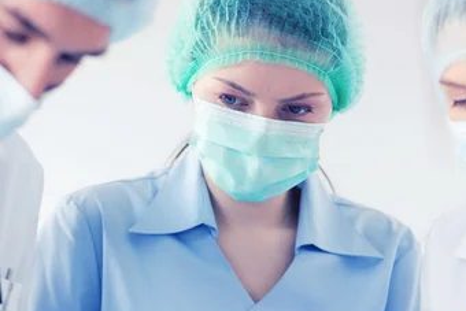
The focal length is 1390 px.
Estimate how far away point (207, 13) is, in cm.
159.6
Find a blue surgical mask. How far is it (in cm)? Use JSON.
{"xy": [254, 151], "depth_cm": 160.1}
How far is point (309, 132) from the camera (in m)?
1.619
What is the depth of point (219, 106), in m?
1.607
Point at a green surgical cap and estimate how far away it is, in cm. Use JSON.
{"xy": [270, 23], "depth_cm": 158.1}
